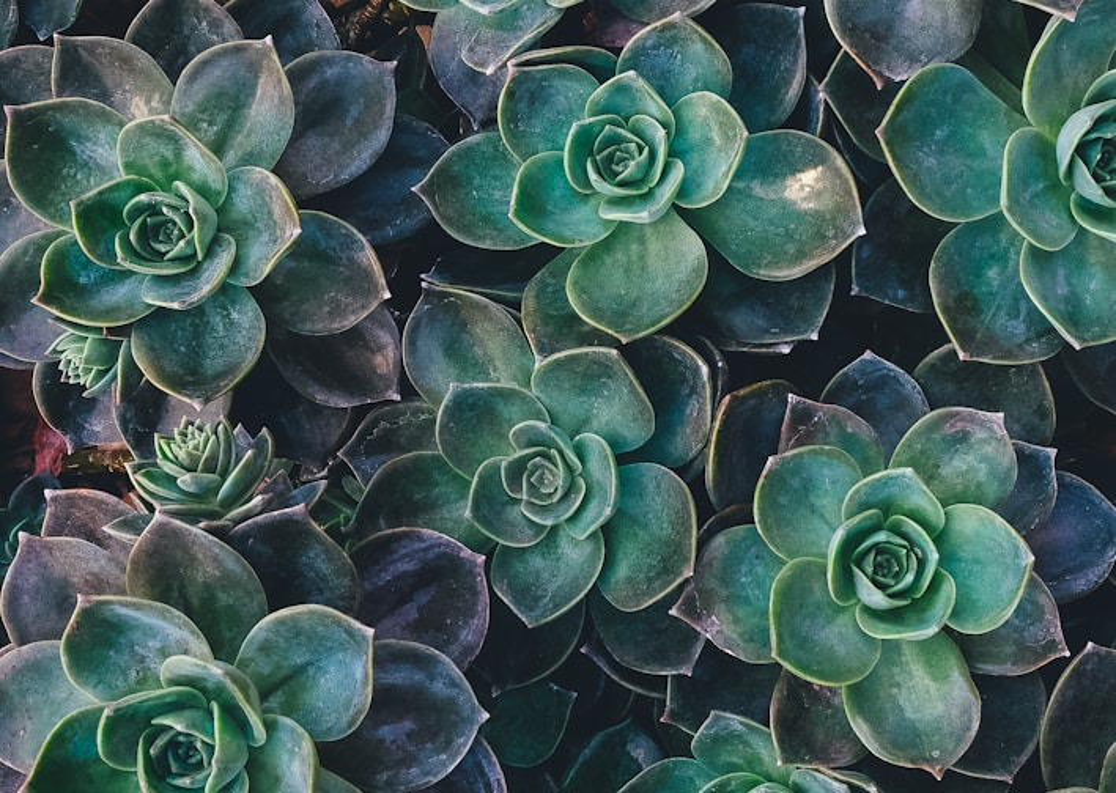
the green succulent rosette at 642,178 est. width: 12.6 cm.
the thick fleshy leaf at 781,205 breadth: 4.5 cm.
estimated depth of the green succulent rosette at 642,178: 50.5 cm.
